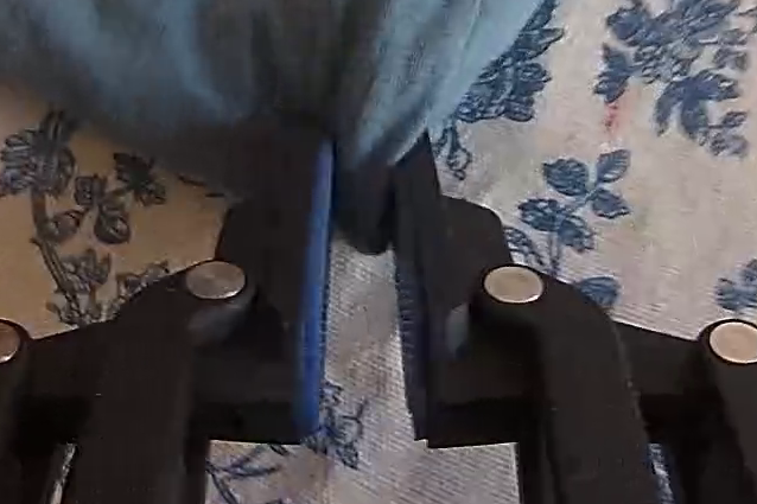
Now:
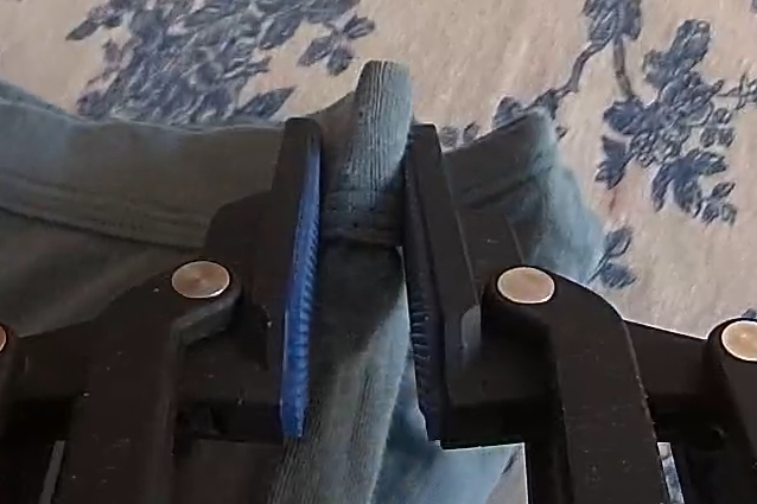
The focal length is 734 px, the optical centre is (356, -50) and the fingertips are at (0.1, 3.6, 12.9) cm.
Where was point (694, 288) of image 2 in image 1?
[697, 230]
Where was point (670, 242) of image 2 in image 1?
[673, 172]
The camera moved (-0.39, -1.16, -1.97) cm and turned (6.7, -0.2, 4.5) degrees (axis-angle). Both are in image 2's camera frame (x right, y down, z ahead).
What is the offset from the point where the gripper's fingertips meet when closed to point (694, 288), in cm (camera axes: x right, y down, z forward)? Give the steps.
Match in image 1: (697, 230)
Lens distortion: too large to triangulate
Depth by eye ≈ 13.2 cm
Right of the camera ≈ 7.2 cm
Down from the camera ≈ 7.2 cm
Offset = (right, down, depth) − fingertips = (7.2, 7.2, 13.2) − (0.1, 3.6, 12.9) = (7.1, 3.6, 0.3) cm
Between the fingers? no
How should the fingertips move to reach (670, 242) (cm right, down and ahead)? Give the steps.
Match in image 1: (673, 172)
Lens distortion: too large to triangulate
Depth by eye ≈ 14.2 cm
Right of the camera ≈ 7.0 cm
Down from the camera ≈ 6.5 cm
Offset = (right, down, depth) − fingertips = (7.0, 6.5, 14.2) − (0.1, 3.6, 12.9) = (6.9, 2.9, 1.3) cm
Between the fingers? no
